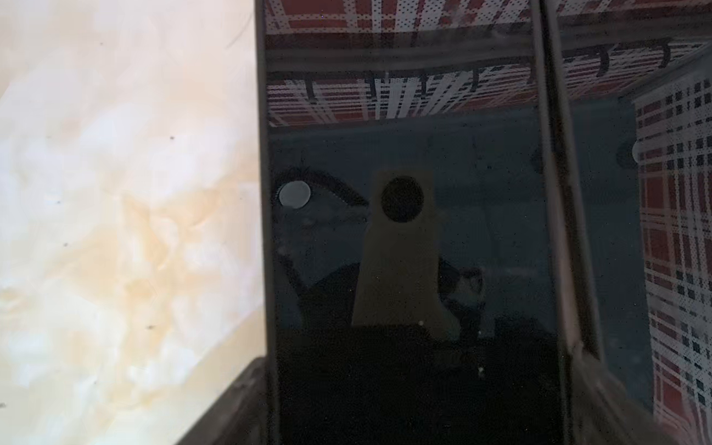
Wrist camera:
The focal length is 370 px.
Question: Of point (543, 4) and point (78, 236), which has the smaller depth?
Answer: point (543, 4)

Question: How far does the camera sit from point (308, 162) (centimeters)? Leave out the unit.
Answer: 9.9

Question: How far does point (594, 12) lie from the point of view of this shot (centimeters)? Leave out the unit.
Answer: 8.1

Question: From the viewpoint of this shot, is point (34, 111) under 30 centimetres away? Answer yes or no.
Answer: Yes.

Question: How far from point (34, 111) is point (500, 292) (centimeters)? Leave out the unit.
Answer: 15.1

